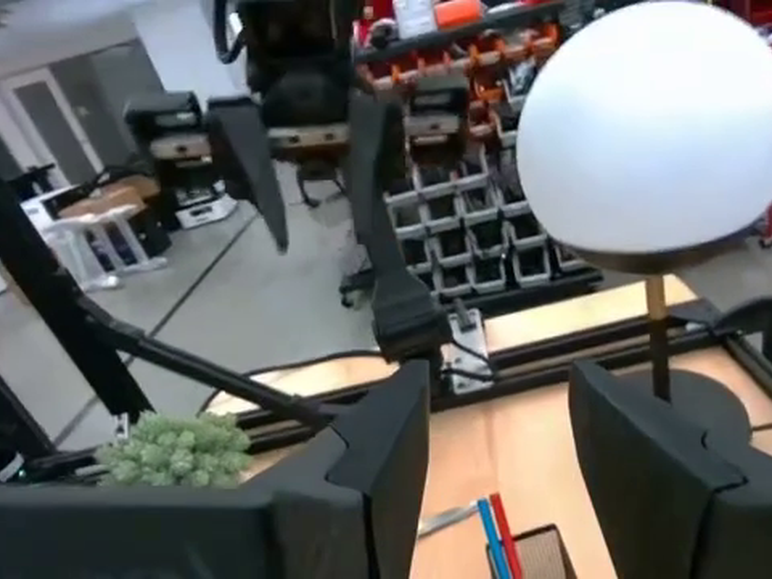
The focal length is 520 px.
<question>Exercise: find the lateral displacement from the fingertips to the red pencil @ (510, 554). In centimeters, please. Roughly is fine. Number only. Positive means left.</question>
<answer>-3</answer>
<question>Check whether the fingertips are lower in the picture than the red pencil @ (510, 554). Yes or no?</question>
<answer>no</answer>
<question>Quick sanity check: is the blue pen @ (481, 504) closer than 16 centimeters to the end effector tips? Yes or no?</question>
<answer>no</answer>
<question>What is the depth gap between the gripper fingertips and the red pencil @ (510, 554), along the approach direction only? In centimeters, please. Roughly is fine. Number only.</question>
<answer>18</answer>
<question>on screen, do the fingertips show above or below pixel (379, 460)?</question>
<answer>above</answer>
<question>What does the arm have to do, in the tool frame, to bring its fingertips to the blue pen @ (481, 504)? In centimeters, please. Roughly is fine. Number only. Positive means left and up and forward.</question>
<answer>(-1, -22, 20)</answer>
